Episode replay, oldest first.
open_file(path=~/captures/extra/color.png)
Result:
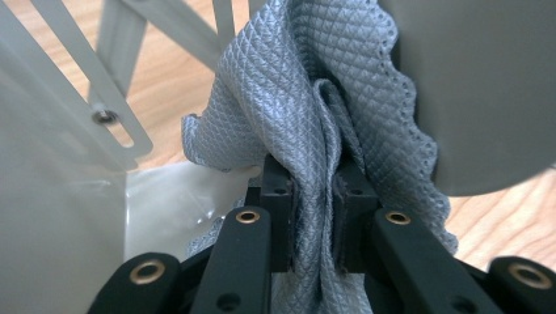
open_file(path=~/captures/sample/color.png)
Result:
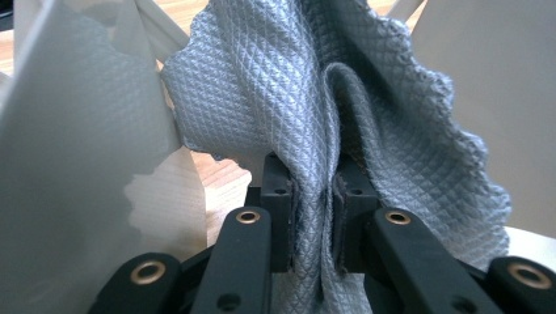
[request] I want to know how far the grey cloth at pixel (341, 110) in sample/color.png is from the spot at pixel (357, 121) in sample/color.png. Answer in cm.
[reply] 0.7
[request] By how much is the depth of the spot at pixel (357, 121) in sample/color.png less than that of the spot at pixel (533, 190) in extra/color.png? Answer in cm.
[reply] 7.2
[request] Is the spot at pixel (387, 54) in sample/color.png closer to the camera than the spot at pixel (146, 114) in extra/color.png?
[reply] yes
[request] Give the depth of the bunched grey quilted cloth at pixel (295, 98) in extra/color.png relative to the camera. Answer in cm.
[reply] 8.5
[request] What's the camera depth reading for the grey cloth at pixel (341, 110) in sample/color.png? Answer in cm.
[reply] 9.4
